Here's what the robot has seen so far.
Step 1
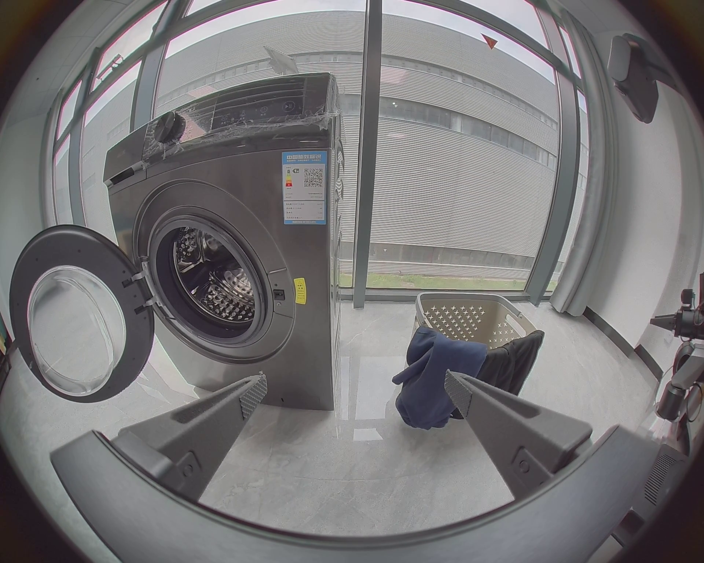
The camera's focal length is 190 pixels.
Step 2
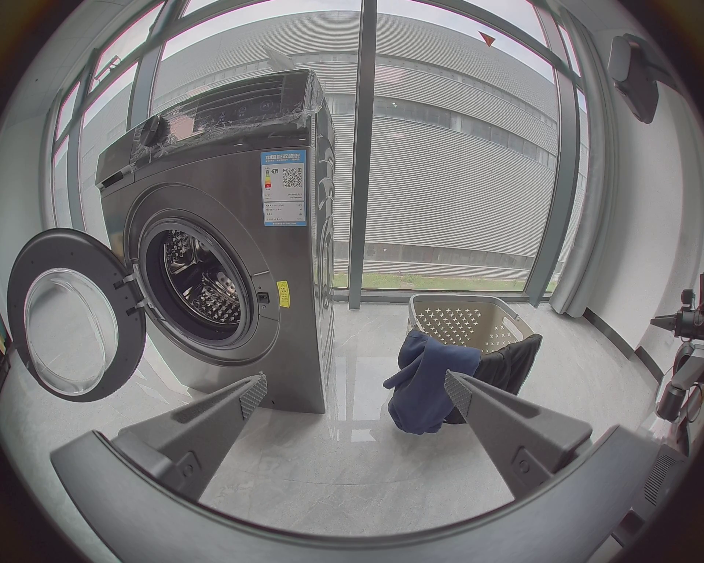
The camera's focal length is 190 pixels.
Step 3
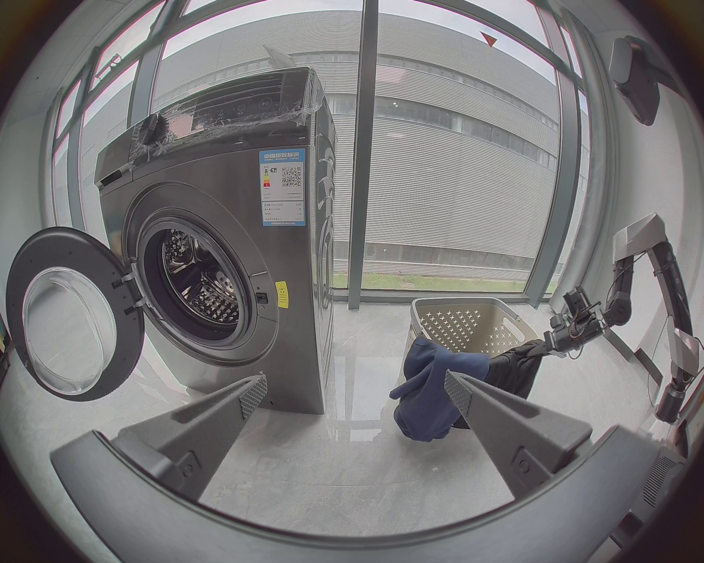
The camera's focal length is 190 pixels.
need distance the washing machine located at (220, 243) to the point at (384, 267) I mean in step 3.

Roughly 98.5 centimetres.

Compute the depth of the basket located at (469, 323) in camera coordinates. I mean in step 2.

Roughly 64.6 centimetres.

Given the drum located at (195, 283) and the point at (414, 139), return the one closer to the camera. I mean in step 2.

The drum located at (195, 283).

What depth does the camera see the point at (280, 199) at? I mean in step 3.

Roughly 25.1 centimetres.

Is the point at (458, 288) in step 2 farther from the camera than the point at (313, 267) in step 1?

Yep.

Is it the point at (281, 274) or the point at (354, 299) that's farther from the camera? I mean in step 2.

The point at (354, 299).

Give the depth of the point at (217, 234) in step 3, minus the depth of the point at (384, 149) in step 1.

-59.4 centimetres.

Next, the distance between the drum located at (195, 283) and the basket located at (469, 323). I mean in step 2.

Roughly 101.4 centimetres.

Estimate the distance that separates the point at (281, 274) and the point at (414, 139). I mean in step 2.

Roughly 101.5 centimetres.

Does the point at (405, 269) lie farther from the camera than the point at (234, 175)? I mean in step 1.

Yep.

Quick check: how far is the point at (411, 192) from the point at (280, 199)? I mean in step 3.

Roughly 91.7 centimetres.

